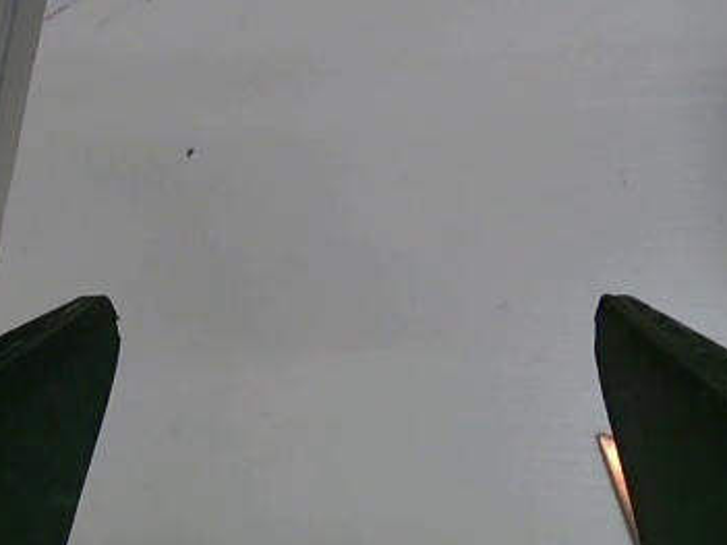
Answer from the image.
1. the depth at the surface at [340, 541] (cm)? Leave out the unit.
33.9
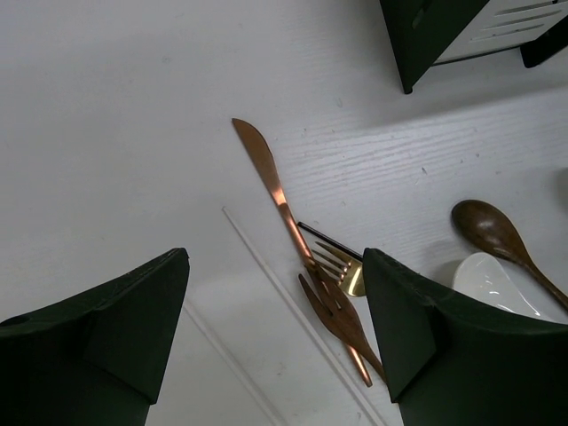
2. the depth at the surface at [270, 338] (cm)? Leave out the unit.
24.4
